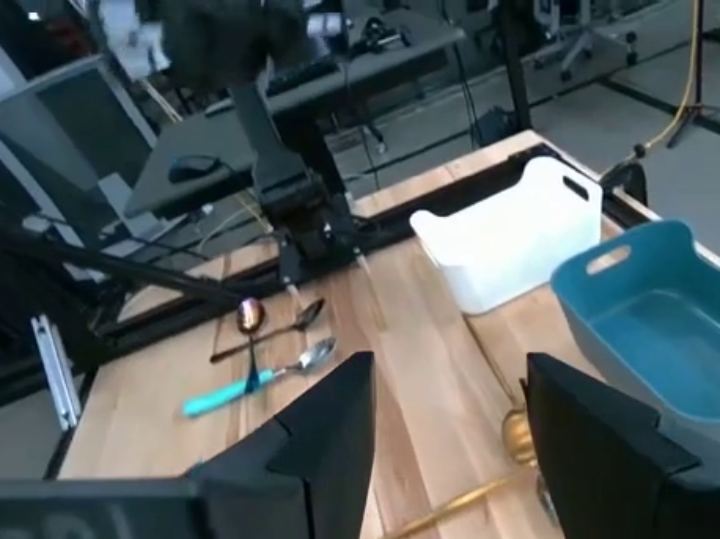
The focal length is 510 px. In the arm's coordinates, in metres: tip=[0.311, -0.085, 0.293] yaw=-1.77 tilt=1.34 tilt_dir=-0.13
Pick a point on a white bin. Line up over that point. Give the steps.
White bin: pixel (499, 245)
Spot straight below the gripper: below the image
Error right in the image ≈ 0.021 m
Error up in the image ≈ 0.377 m
Image right, in the arm's axes = (cos(yaw), sin(yaw)) = (cos(-1.77), sin(-1.77)) = (-0.198, -0.980)
Image up, in the arm's axes = (-sin(yaw), cos(yaw)) = (0.980, -0.198)
Move = error right × image right + error up × image up = 0.021 × (-0.198, -0.980) + 0.377 × (0.980, -0.198) = (0.365, -0.095) m
New position = tip + move = (0.311, -0.085) + (0.365, -0.095) = (0.676, -0.180) m
Distance to move = √(0.365² + (-0.095)²) = 0.377 m
Lined up already (within 0.02 m)? 0.377 ≥ 0.02, so no
